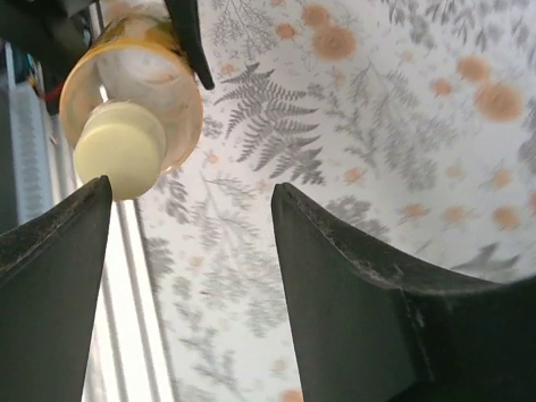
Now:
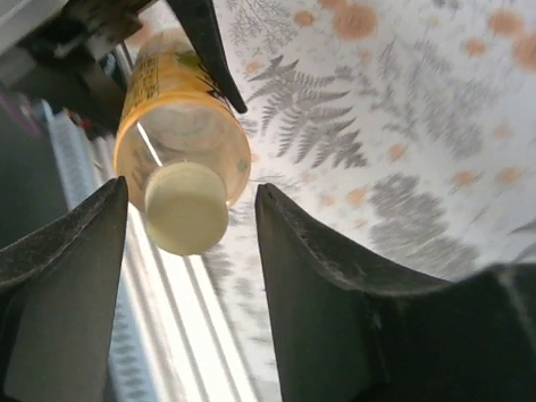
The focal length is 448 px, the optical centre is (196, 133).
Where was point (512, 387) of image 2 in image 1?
on the gripper
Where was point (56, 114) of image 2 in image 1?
[18, 82]
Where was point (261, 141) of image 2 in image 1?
[224, 143]
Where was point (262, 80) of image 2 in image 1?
[235, 83]
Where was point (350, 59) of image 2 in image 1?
[323, 78]
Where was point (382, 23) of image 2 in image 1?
[359, 49]
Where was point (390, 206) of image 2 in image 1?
hidden
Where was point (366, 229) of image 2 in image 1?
hidden
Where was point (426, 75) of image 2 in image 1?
[393, 106]
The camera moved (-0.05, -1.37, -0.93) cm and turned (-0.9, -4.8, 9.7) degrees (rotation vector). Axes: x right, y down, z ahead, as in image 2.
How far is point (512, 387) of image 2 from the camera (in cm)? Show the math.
Same point in image 1: it moves with the camera, so can't triangulate
Estimated depth ~ 3.4 cm
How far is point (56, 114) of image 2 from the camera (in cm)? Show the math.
Same point in image 1: (18, 82)
Lens distortion: small
With the camera's turn undone = (18, 82) rotated by (0.9, 4.8, -9.7) degrees = (53, 103)
Disparity in y = 103 - 114 = -11 px
Pixels from centre = 103 - 133 = -30 px
Depth = (focal length * move down - pixels from centre * move ahead) / disparity = (448 * (-1.37) - (-30) * (-0.93)) / (-11) = (-613.76 - 27.9) / (-11) = -641.66 / (-11) = 58.3 cm
